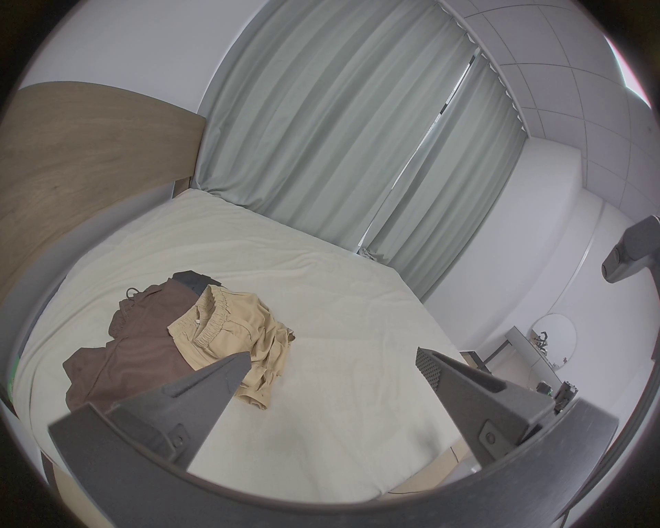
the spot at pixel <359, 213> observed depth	1433 millimetres
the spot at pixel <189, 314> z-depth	345 millimetres
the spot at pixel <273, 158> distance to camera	1051 millimetres
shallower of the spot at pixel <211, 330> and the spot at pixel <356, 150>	the spot at pixel <211, 330>
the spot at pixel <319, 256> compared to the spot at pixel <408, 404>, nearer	the spot at pixel <408, 404>
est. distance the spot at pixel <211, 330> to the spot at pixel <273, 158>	1131 millimetres
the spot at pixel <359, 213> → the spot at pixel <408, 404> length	1309 millimetres
